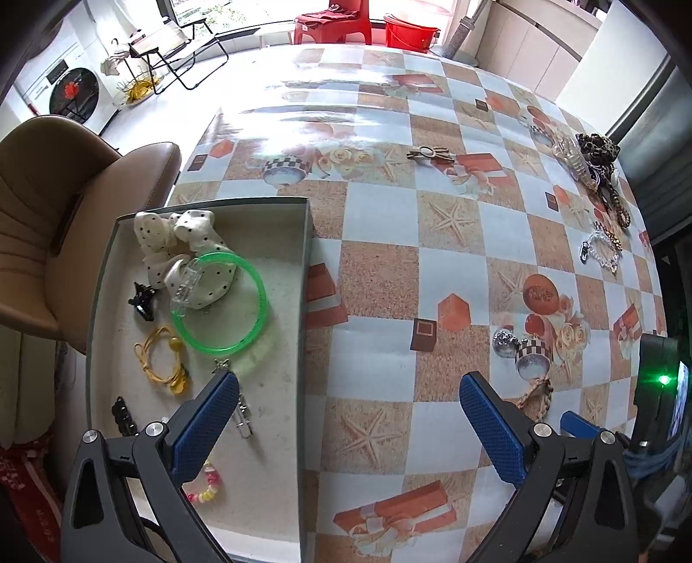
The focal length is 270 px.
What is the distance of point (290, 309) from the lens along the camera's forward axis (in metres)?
0.205

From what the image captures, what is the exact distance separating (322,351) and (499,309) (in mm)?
158

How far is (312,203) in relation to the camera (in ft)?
0.771

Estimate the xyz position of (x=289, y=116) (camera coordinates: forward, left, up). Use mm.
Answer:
(268, 73, 219)

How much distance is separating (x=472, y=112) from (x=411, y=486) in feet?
1.465

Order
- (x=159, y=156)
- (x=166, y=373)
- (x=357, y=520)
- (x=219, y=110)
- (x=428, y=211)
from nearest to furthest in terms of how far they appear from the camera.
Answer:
(x=357, y=520), (x=166, y=373), (x=428, y=211), (x=219, y=110), (x=159, y=156)

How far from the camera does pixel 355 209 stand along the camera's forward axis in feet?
0.768

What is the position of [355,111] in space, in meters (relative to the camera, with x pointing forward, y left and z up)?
(0.273, -0.008, 0.228)

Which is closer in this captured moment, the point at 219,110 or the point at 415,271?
the point at 415,271

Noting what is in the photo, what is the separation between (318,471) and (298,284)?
15.1cm

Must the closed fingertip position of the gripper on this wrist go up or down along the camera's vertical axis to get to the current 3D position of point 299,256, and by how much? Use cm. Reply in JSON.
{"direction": "up", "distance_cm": 6.7}

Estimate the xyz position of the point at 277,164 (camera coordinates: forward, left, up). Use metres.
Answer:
(0.247, 0.075, 0.137)

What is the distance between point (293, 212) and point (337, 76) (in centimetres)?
26.7

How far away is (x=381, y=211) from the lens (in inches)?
9.22

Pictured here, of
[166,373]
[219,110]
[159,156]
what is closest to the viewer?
[166,373]

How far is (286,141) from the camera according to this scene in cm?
25.7

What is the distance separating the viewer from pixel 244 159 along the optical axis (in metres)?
0.250

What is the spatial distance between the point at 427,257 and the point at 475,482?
8.11 inches

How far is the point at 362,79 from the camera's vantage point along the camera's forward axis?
29.1 centimetres

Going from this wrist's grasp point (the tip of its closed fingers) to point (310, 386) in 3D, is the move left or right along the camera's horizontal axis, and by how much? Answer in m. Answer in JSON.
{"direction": "left", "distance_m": 0.029}

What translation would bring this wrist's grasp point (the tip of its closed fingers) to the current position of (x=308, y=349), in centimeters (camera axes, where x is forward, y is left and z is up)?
(7.0, 3.1, -0.6)

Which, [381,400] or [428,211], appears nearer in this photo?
[381,400]

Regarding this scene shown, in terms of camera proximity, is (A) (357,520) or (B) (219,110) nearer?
(A) (357,520)

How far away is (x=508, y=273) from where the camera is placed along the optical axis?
0.729 ft

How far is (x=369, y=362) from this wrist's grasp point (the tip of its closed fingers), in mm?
72

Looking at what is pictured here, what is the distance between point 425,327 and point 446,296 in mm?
34

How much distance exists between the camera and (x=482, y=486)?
0.170 metres
